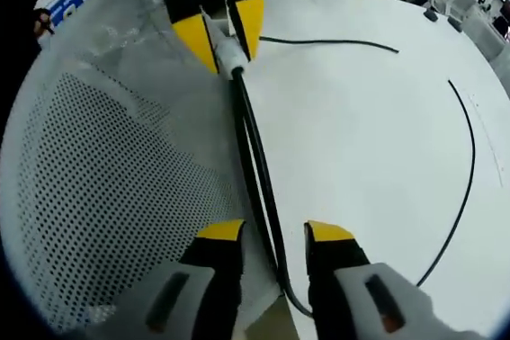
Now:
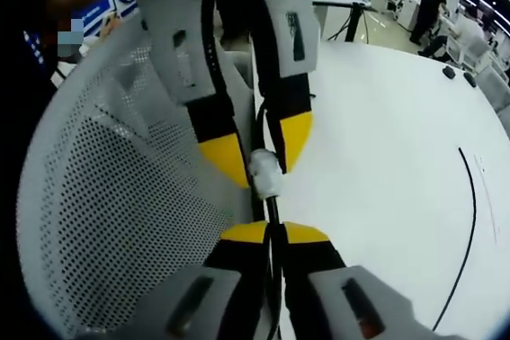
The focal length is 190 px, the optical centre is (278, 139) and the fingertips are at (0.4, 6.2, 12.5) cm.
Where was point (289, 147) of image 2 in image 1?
[246, 27]
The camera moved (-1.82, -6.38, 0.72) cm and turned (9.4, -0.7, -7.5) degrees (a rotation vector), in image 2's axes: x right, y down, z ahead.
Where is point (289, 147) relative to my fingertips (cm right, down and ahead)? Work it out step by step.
In image 1: (246, 27)
Lens distortion: too large to triangulate
Estimated depth ≈ 11.0 cm
Right of the camera = (x − centre x) × depth ÷ focal length = (289 − 278) × 11.0 ÷ 190 = 0.6 cm
Down from the camera = (y − centre y) × depth ÷ focal length = (147 − 139) × 11.0 ÷ 190 = 0.5 cm
Offset = (right, down, depth) − fingertips = (0.6, 0.5, 11.0) − (0.4, 6.2, 12.5) = (0.2, -5.7, -1.5) cm
If I closed now, would that point be between the fingertips? no
